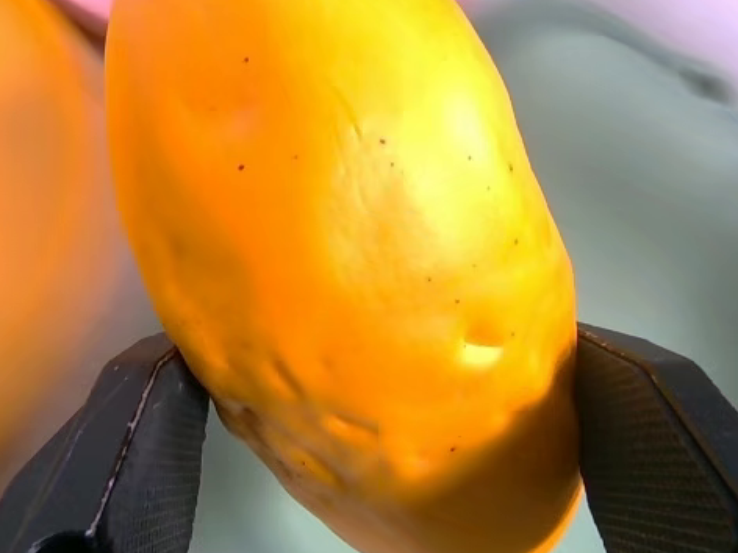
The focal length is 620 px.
<question>camera to pixel (549,411) distance pls</question>
<answer>Pixel (549,411) sits about 0.084m away.</answer>
<question>How far is pixel (257,127) located from pixel (504,386)?</question>
<answer>Around 0.043m, point to point.</answer>
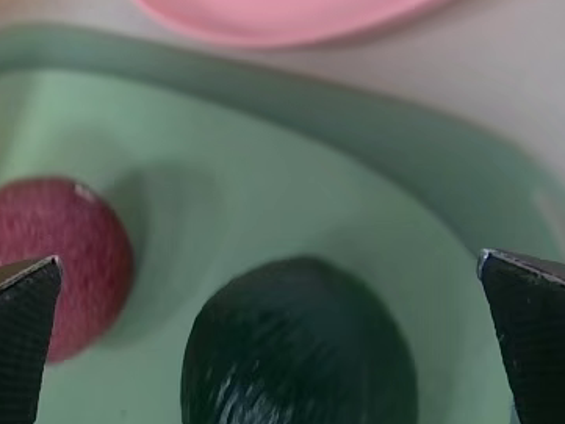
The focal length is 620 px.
<question>camera to pixel (41,150) distance pls</question>
<answer>Pixel (41,150) sits about 0.253m away.</answer>
<question>How far is pixel (41,150) located from pixel (326,201)?</question>
<answer>Around 0.129m, point to point.</answer>
